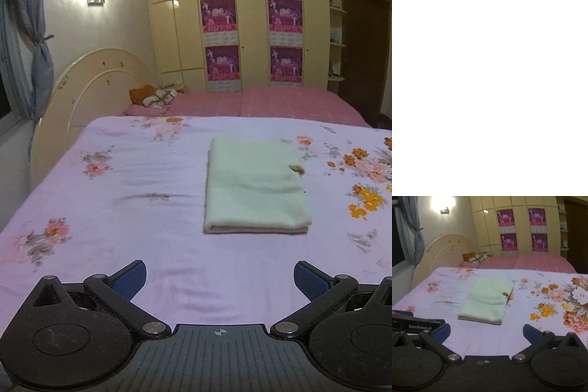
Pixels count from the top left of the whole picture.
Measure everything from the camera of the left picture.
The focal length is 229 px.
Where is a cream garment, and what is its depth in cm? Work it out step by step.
Pixel: (256, 185)
Opposite edges: (206, 184), (302, 184)
Apparent size = 302 - 206 = 96 px
Actual size: about 19.2 cm
Depth = focal length * actual size / apparent size = 229 * 19.2 / 96 = 45.8 cm
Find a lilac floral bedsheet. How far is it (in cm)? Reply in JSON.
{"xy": [130, 211], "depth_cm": 43.8}
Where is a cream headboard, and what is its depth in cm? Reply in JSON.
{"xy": [94, 90], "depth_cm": 122.0}
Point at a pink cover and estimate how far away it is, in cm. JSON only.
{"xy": [251, 102], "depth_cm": 166.9}
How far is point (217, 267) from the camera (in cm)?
34.4
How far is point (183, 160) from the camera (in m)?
0.561
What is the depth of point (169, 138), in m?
0.643
